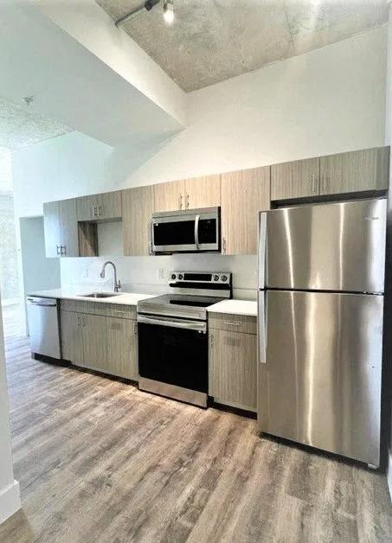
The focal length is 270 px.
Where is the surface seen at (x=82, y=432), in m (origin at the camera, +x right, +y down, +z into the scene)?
(-0.91, 1.29, 2.18)

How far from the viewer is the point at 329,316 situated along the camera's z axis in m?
1.78

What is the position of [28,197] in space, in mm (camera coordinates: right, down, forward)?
(-2731, -1210, 4449)

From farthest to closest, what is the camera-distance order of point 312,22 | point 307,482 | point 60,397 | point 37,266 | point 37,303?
point 37,266
point 37,303
point 60,397
point 312,22
point 307,482

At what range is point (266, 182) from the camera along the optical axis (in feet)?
7.73

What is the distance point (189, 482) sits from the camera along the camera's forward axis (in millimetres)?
1698

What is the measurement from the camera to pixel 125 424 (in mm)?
2299

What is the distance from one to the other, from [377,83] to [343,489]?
9.53 feet

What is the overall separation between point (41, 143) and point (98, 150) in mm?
1223

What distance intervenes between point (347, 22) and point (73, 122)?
2.51 m

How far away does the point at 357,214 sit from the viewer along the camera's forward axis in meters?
1.68

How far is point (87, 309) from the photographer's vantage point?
312 centimetres

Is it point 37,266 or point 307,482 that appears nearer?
point 307,482

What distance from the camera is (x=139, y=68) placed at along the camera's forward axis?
2242 millimetres

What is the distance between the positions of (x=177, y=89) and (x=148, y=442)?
10.9 feet

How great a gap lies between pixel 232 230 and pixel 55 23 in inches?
72.2

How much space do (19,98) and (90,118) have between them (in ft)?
1.94

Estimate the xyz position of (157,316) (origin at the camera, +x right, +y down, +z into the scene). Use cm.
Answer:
(-37, 44, 262)

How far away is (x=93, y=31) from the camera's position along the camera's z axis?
181 cm

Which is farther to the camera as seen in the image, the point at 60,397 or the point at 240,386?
the point at 60,397

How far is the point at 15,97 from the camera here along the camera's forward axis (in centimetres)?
228

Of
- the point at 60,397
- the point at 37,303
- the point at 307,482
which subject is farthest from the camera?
the point at 37,303

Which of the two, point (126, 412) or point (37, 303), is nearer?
point (126, 412)
